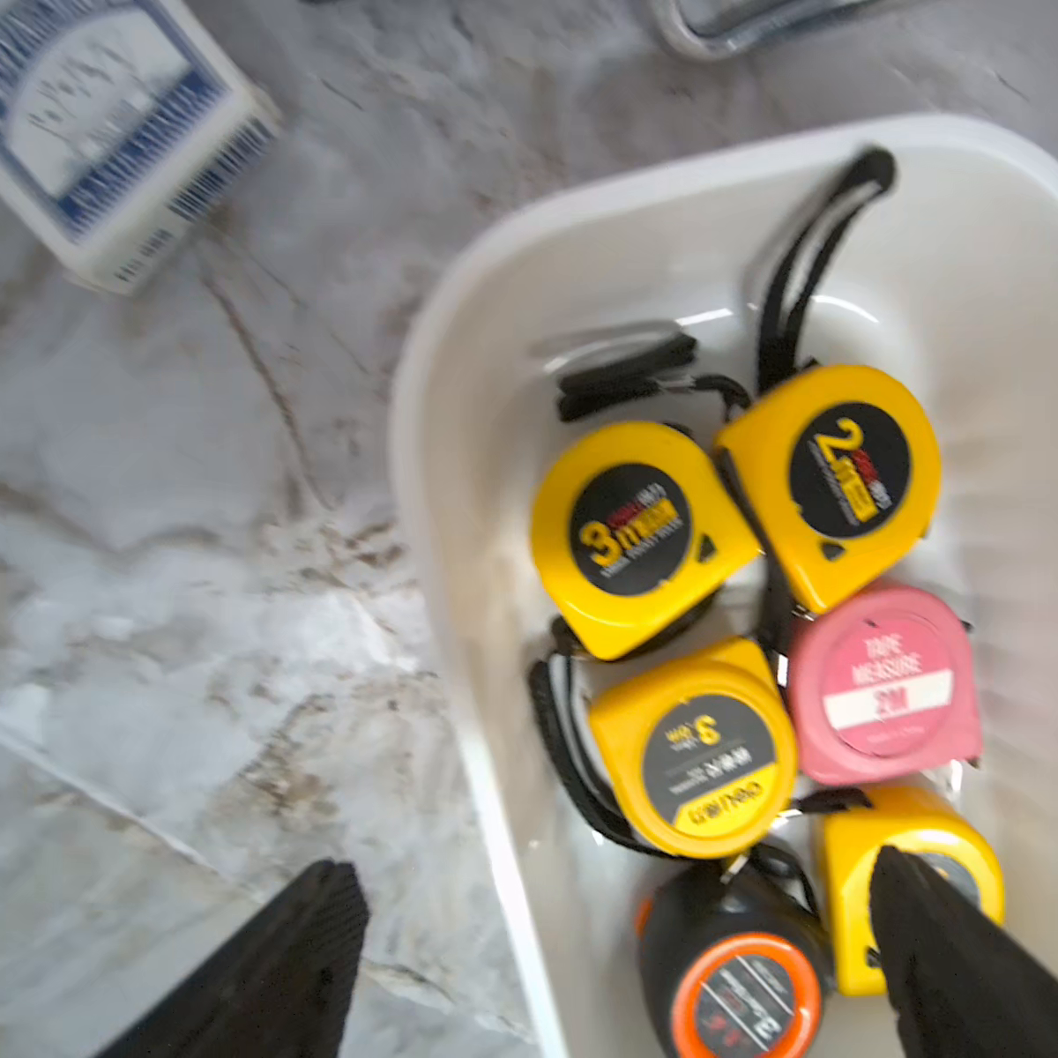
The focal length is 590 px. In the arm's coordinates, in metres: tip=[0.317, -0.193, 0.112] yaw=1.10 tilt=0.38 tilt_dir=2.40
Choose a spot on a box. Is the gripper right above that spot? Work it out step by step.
Box: pixel (89, 100)
Where the gripper would land: (587, 692)
Error right in the image ≈ -0.124 m
Error up in the image ≈ 0.150 m
Image right, in the arm's axes = (cos(yaw), sin(yaw)) = (cos(1.10), sin(1.10)) = (0.454, 0.891)
Image up, in the arm's axes = (-sin(yaw), cos(yaw)) = (-0.891, 0.454)
Move = error right × image right + error up × image up = -0.124 × (0.454, 0.891) + 0.150 × (-0.891, 0.454) = (-0.190, -0.042) m
New position = tip + move = (0.317, -0.193) + (-0.190, -0.042) = (0.127, -0.235) m
Length of the move = √((-0.190)² + (-0.042)²) = 0.195 m
Lined up (within 0.02 m)? 0.195 ≥ 0.02, so no
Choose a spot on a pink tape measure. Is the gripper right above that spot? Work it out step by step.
Pink tape measure: pixel (882, 663)
Where the gripper would land: (587, 692)
Error right in the image ≈ 0.090 m
Error up in the image ≈ 0.008 m
Image right, in the arm's axes = (cos(yaw), sin(yaw)) = (cos(1.10), sin(1.10)) = (0.454, 0.891)
Image up, in the arm's axes = (-sin(yaw), cos(yaw)) = (-0.891, 0.454)
Move = error right × image right + error up × image up = 0.090 × (0.454, 0.891) + 0.008 × (-0.891, 0.454) = (0.034, 0.084) m
New position = tip + move = (0.317, -0.193) + (0.034, 0.084) = (0.351, -0.109) m
Length of the move = √(0.034² + 0.084²) = 0.091 m
Lined up (within 0.02 m)? 0.091 ≥ 0.02, so no
